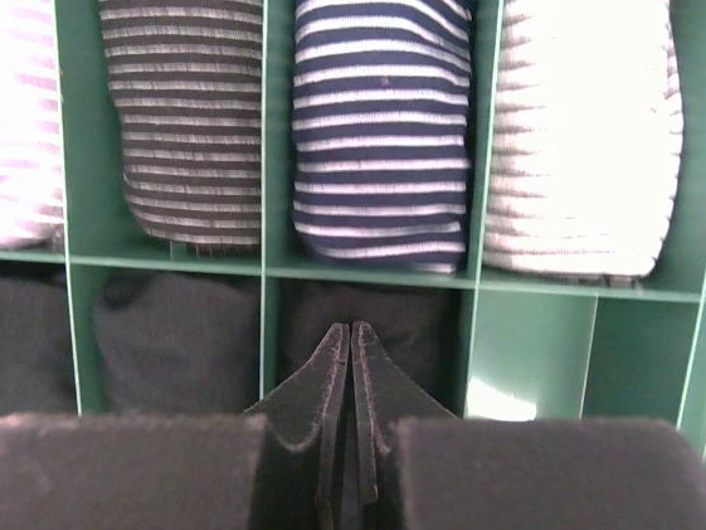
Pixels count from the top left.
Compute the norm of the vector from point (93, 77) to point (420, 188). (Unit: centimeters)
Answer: 10.4 cm
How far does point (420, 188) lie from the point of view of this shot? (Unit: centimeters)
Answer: 14.0 cm
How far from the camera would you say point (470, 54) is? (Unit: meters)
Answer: 0.148 m
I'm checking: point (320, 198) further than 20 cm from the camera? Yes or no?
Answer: No
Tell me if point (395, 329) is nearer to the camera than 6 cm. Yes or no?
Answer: No
